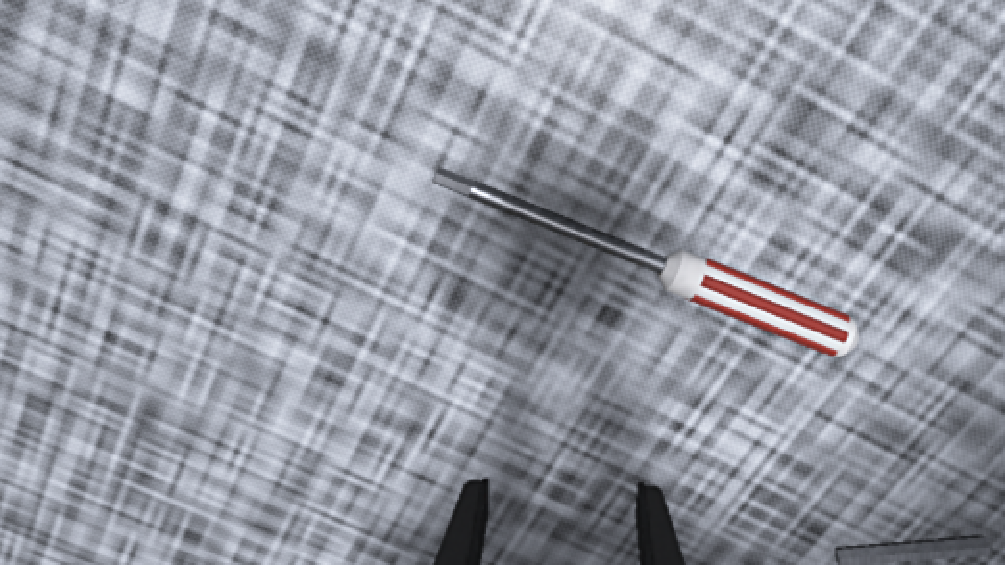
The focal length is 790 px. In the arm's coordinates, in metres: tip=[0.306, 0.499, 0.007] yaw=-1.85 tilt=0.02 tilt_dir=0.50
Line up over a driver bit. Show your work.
Driver bit: at (911, 550)
Where the gripper would land: (574, 276)
Offset right in the image ≈ 0.111 m
Offset up in the image ≈ -0.090 m
Image right, in the arm's axes = (cos(yaw), sin(yaw)) = (cos(-1.85), sin(-1.85)) = (-0.276, -0.961)
Image up, in the arm's axes = (-sin(yaw), cos(yaw)) = (0.961, -0.276)
Move = offset right × image right + offset up × image up = 0.111 × (-0.276, -0.961) + (-0.090) × (0.961, -0.276) = (-0.117, -0.082) m
New position = tip + move = (0.306, 0.499) + (-0.117, -0.082) = (0.189, 0.417) m
Distance to move = √((-0.117)² + (-0.082)²) = 0.143 m
Lined up already (within 0.02 m)? 0.143 ≥ 0.02, so no
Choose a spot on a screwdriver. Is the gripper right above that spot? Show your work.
Screwdriver: at (690, 275)
Where the gripper would land: (574, 276)
Offset right in the image ≈ 0.031 m
Offset up in the image ≈ 0.007 m
Image right, in the arm's axes = (cos(yaw), sin(yaw)) = (cos(-1.85), sin(-1.85)) = (-0.276, -0.961)
Image up, in the arm's axes = (-sin(yaw), cos(yaw)) = (0.961, -0.276)
Move = offset right × image right + offset up × image up = 0.031 × (-0.276, -0.961) + 0.007 × (0.961, -0.276) = (-0.002, -0.032) m
New position = tip + move = (0.306, 0.499) + (-0.002, -0.032) = (0.304, 0.467) m
Distance to move = √((-0.002)² + (-0.032)²) = 0.032 m
Lined up (within 0.02 m)? 0.032 ≥ 0.02, so no
